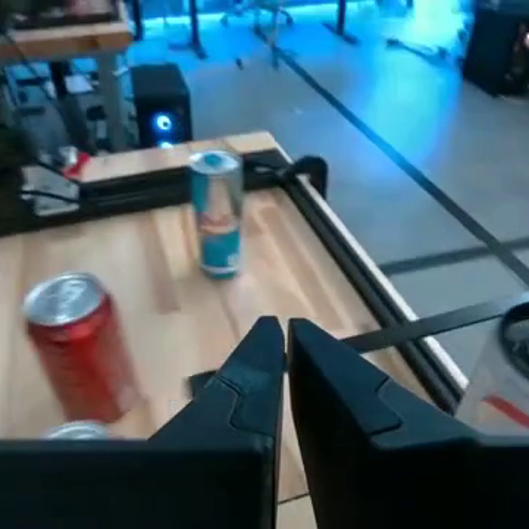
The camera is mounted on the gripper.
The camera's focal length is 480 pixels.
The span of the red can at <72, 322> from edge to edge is 5.8 cm.
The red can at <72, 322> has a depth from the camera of 32.4 cm.
